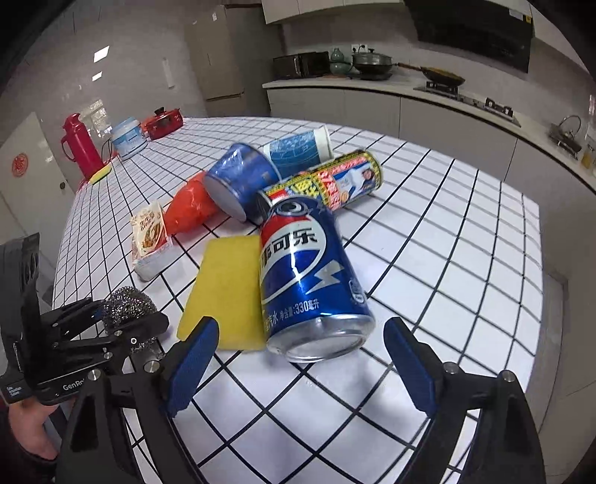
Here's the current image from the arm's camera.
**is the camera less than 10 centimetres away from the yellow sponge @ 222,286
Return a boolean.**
false

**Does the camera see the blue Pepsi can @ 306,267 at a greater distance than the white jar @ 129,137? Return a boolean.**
false

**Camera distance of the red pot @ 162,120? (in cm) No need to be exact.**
66 centimetres

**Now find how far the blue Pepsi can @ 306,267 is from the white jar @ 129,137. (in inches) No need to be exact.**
36 inches

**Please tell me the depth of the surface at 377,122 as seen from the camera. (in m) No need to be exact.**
1.28 metres

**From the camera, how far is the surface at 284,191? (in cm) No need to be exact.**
19 centimetres

